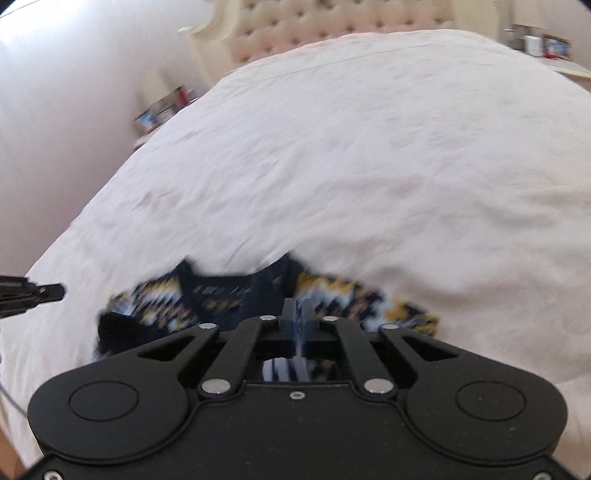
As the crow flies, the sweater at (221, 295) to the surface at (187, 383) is 0.28m.
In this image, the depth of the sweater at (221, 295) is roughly 0.33m.
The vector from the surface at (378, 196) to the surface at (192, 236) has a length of 0.29m.
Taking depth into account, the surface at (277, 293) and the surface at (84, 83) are 1.78m apart.
